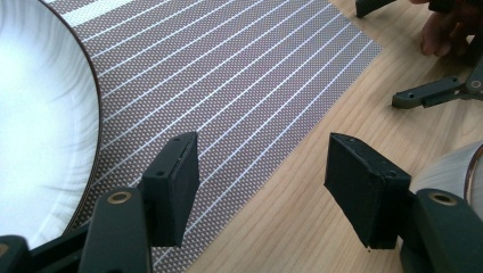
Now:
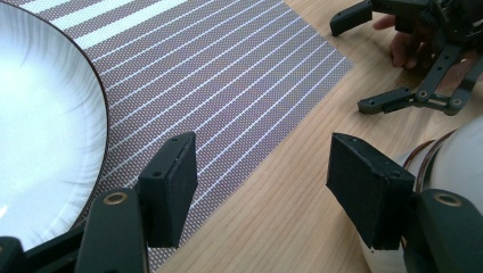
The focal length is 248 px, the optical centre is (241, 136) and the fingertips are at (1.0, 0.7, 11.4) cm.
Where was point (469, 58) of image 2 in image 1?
out of view
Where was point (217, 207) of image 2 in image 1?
[233, 215]
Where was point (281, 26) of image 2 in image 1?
[301, 5]
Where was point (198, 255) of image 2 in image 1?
[213, 272]
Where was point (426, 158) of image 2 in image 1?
out of view
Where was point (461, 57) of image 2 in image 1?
out of view
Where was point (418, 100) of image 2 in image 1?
[469, 92]
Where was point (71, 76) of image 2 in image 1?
[55, 58]
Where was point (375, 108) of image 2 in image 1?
[414, 102]
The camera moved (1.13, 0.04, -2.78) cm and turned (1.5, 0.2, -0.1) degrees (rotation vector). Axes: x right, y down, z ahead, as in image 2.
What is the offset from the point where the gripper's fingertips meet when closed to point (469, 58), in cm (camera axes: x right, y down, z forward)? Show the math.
In image 1: out of view, so can't triangulate
Estimated depth ≈ 19.1 cm
Right of the camera ≈ 17.7 cm
Down from the camera ≈ -6.1 cm
From the fingertips = (right, down, depth) - fingertips = (17.7, -6.1, 19.1) - (1.0, 0.7, 11.4) = (16.7, -6.8, 7.7) cm
Would the fingertips close on that exact spot? no
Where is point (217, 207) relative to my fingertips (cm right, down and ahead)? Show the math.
In image 1: (233, 215)
Lens distortion: small
With the camera's turn undone = (233, 215) rotated by (-1.5, -0.2, 0.1) degrees = (232, 222)
Shift in x = 232 - 217 = 15 px
Pixels from centre = 232 - 241 = -9 px
Depth = (focal length · move right - pixels from centre · move ahead) / shift = (248 · 1.13 - (-9) · (-2.78)) / 15 = (280.24 - 25.02) / 15 = 255.22 / 15 = 17.0 cm
Right of the camera = (x - centre x) · depth / focal length = (217 - 241) · 17.0 / 248 = -1.6 cm
Down from the camera = (y - centre y) · depth / focal length = (207 - 136) · 17.0 / 248 = 4.9 cm
From the fingertips = (right, down, depth) - fingertips = (-1.6, 4.9, 17.0) - (1.0, 0.7, 11.4) = (-2.6, 4.2, 5.6) cm
Would the fingertips close on that exact spot? no
